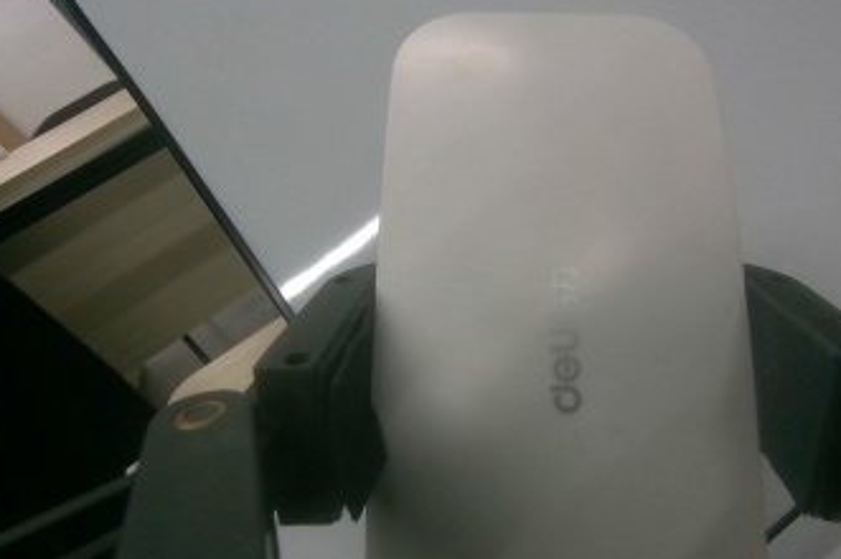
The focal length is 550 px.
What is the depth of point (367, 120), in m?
0.17
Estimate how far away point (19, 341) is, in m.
0.98
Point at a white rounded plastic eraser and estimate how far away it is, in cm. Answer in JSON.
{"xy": [565, 384], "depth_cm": 8.5}
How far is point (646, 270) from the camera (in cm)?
9.0
